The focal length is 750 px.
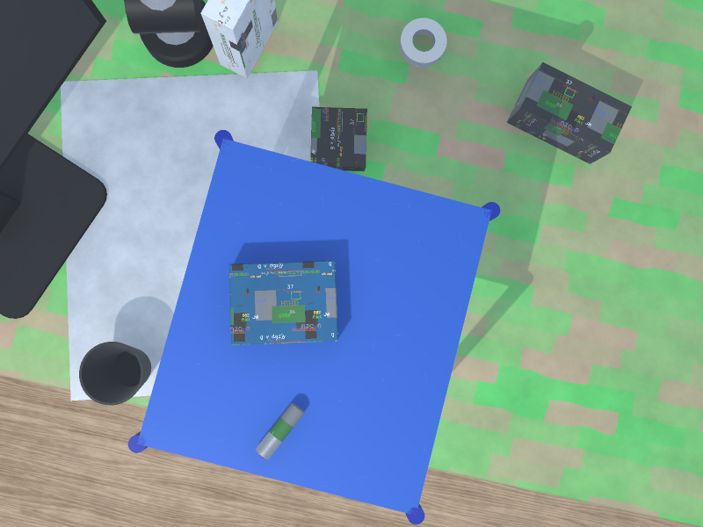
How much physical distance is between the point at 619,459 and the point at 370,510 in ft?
3.182

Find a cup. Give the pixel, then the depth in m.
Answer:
(113, 372), 1.000 m

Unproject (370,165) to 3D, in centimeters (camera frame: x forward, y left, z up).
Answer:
(104.2, -2.6, 13.6)

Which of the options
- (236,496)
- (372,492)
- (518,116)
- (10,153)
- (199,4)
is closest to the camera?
(372,492)

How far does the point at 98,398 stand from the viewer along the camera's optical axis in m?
0.913

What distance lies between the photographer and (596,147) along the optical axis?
98.7 cm

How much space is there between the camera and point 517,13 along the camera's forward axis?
3.504 feet

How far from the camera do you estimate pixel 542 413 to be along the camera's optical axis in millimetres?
1028

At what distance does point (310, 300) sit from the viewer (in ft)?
2.075

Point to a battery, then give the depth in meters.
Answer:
[279,431], 0.634 meters

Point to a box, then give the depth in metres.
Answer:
(239, 31), 0.892 metres

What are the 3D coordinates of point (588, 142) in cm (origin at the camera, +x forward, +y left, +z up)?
(98.6, -31.1, 15.9)

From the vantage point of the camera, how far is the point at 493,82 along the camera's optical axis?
1.059 m

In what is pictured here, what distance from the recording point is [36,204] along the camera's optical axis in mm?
1006

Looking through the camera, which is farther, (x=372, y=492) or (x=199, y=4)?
(x=199, y=4)

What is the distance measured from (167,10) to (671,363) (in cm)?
81.3

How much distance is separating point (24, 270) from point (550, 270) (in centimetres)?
71.4

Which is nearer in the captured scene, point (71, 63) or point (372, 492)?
point (372, 492)

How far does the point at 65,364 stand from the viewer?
1004 mm

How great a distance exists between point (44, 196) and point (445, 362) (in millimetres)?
631
